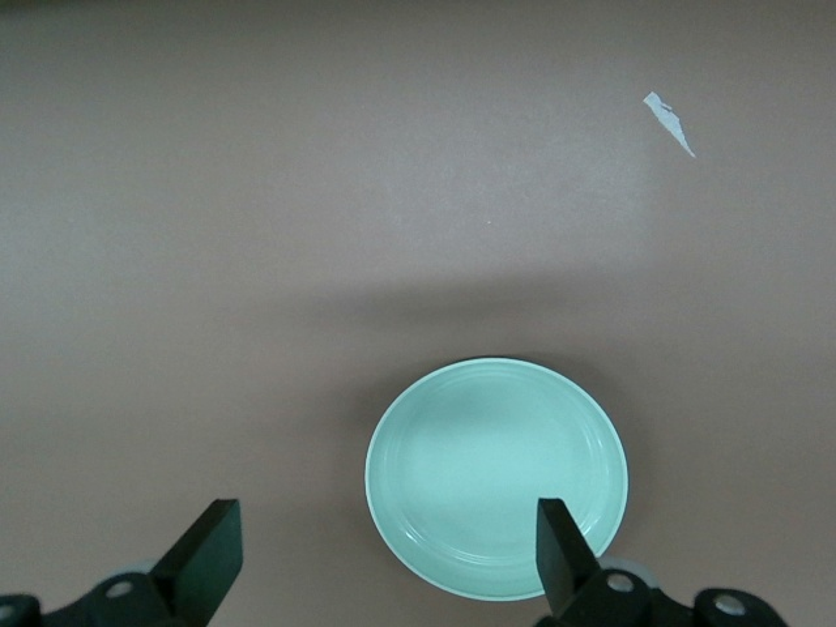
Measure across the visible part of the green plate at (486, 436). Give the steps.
Physical span ≈ 19.7 cm
Edges: (389, 547), (599, 407)
Span in the image = √((599 − 389)² + (547 − 407)²) = 252 px
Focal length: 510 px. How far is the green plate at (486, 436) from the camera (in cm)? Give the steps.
Distance from the camera = focal length × physical span / span in the image = 510 × 19.7 / 252 = 39.9 cm
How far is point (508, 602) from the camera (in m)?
0.43
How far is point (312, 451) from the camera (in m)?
0.42
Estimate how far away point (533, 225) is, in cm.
37.4
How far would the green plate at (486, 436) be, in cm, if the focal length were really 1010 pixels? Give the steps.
Distance from the camera = focal length × physical span / span in the image = 1010 × 19.7 / 252 = 79.0 cm
